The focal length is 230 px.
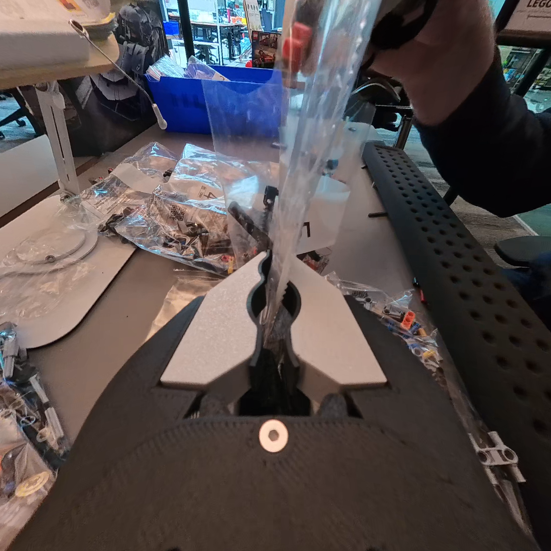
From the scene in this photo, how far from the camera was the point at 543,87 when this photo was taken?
11.641ft

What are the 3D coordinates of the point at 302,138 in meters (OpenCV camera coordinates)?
(0.009, -0.047, 0.080)

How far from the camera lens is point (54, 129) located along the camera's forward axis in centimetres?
23.6

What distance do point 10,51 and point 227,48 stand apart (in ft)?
20.40

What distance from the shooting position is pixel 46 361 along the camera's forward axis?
0.18 metres

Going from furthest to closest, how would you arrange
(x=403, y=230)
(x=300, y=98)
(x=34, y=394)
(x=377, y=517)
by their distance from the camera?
(x=403, y=230)
(x=34, y=394)
(x=300, y=98)
(x=377, y=517)

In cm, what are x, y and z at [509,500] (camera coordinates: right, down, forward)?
(13.3, 12.8, 13.1)

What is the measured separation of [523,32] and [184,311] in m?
0.90

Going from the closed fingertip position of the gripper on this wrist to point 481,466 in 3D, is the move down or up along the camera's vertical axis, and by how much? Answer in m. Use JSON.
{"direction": "down", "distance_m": 0.055}

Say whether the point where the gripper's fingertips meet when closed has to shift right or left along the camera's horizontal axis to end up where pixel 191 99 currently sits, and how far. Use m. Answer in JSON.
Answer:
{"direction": "left", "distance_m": 0.180}

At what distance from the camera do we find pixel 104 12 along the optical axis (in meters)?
0.22

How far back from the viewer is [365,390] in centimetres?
6.2

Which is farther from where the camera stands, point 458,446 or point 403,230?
point 403,230

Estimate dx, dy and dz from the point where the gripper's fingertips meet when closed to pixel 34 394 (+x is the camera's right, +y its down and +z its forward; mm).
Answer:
(-166, 97, 7)

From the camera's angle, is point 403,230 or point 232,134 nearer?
point 232,134

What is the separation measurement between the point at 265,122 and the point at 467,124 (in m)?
0.27

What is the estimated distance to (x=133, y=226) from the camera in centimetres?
25.6

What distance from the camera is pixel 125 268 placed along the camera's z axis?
0.25 m

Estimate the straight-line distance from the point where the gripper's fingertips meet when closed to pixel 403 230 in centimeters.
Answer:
23.6

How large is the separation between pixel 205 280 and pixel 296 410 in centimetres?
14.9

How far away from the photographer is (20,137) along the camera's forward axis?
216.9cm

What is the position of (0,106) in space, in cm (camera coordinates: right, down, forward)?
(-314.3, -193.5, 263.9)

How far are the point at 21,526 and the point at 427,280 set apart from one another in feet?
1.11

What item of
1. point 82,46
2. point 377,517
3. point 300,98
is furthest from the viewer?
point 82,46

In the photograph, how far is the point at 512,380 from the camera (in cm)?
17.2

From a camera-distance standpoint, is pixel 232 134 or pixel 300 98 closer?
pixel 300 98

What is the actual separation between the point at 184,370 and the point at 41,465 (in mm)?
148
